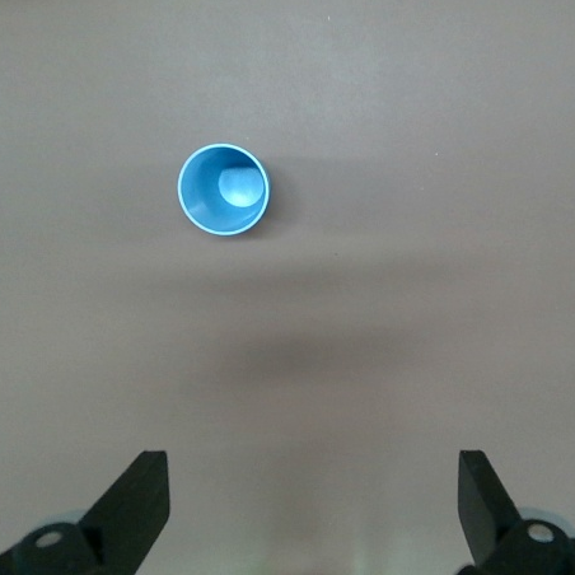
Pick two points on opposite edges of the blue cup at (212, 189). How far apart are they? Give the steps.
Actual span: about 9.4 cm
Endpoints: (178, 189), (269, 189)
Span in pixels = 269 - 178 = 91 px
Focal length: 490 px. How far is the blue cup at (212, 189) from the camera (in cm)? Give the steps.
Distance from the camera = focal length * actual span / span in pixels = 490 * 9.4 / 91 = 50.6 cm
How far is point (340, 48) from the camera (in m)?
0.494
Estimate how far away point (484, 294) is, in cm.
56.6
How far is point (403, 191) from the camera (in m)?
0.533
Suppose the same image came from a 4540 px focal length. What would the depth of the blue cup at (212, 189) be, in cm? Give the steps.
Distance from the camera = focal length * actual span / span in pixels = 4540 * 9.4 / 91 = 469.0 cm
